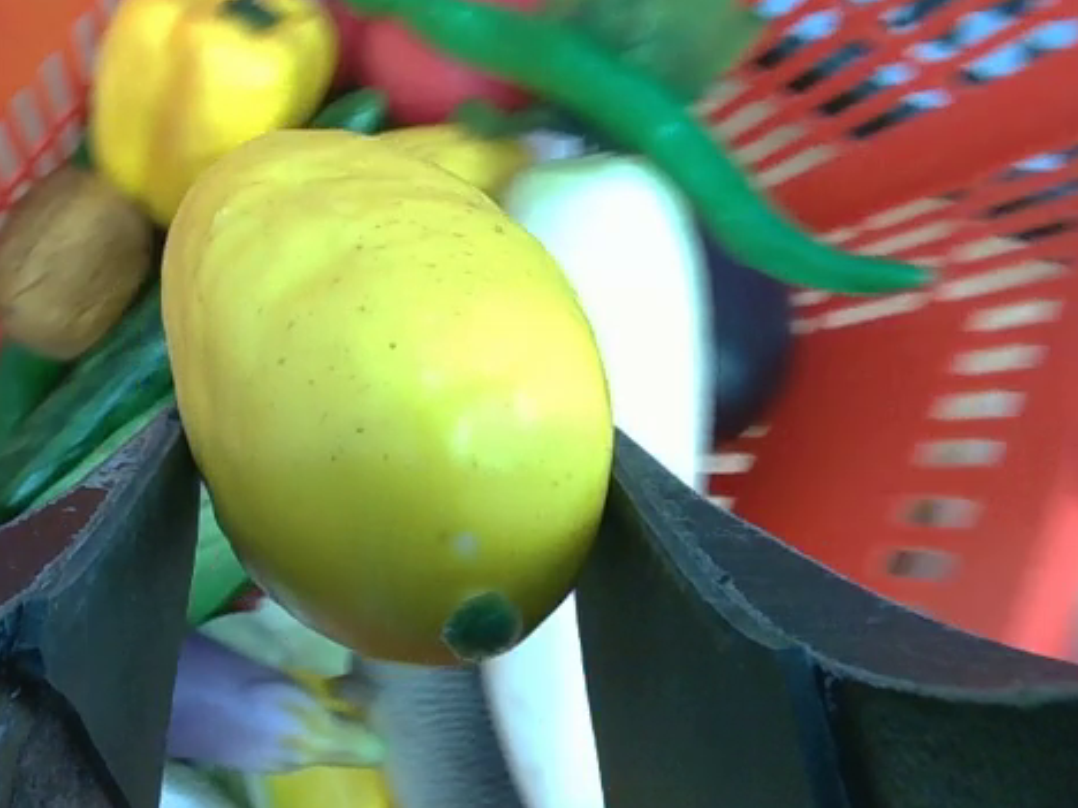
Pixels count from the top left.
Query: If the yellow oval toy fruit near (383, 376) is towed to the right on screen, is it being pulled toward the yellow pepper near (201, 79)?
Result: No.
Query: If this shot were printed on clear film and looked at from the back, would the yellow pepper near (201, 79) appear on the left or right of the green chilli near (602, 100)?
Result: Right.
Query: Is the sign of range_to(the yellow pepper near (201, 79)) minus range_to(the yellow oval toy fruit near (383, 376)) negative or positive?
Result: Positive.
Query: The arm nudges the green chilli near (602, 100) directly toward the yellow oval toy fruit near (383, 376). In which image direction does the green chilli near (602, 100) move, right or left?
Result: Left.
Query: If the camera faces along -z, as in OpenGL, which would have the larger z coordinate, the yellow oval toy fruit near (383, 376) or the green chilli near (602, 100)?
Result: The yellow oval toy fruit.
